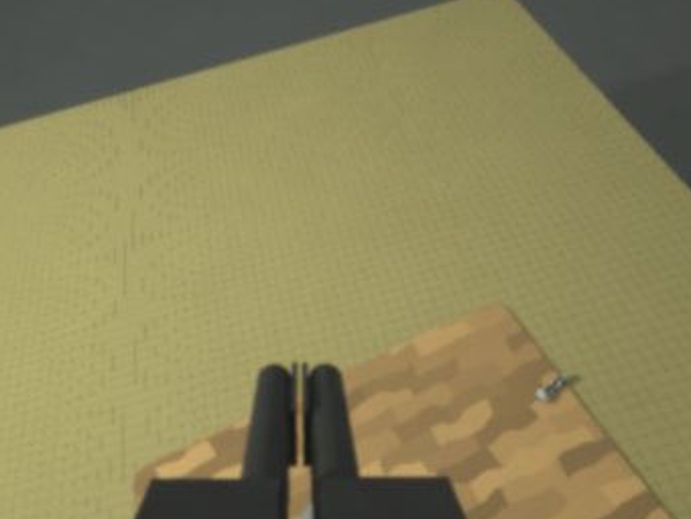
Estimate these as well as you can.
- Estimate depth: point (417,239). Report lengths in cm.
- 48.3 cm
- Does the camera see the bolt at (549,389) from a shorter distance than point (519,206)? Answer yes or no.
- Yes
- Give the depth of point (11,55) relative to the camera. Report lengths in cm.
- 195.5 cm
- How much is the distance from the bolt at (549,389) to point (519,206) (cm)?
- 16.6 cm
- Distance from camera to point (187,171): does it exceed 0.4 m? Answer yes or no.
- Yes
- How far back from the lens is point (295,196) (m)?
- 0.530 m
